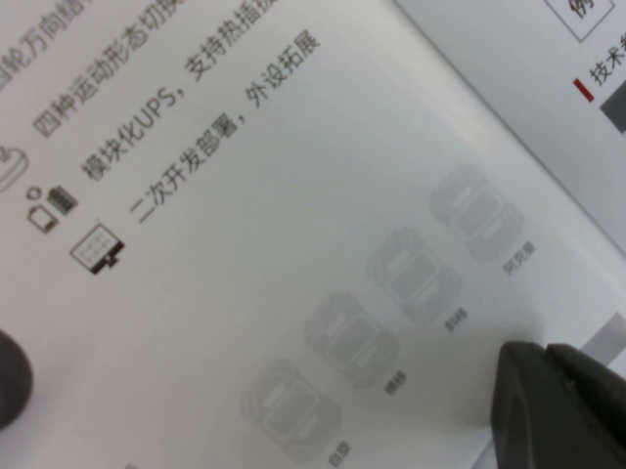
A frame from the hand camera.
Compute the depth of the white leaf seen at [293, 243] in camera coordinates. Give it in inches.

4.3 inches

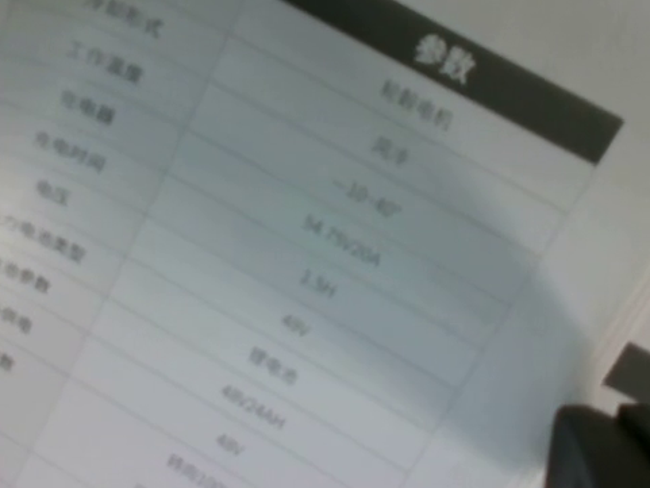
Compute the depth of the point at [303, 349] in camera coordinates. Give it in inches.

5.4 inches

